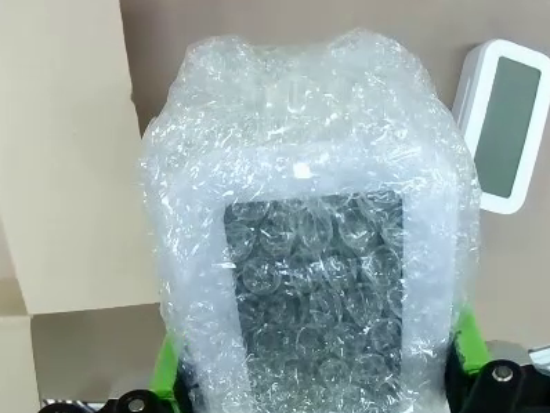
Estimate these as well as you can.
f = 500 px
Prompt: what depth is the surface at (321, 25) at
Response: about 14.1 inches

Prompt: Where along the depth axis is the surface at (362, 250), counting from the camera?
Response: about 4.1 inches

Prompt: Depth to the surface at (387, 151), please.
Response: about 3.8 inches

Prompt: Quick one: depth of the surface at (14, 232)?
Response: about 12.2 inches

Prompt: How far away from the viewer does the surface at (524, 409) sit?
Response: about 3.5 inches

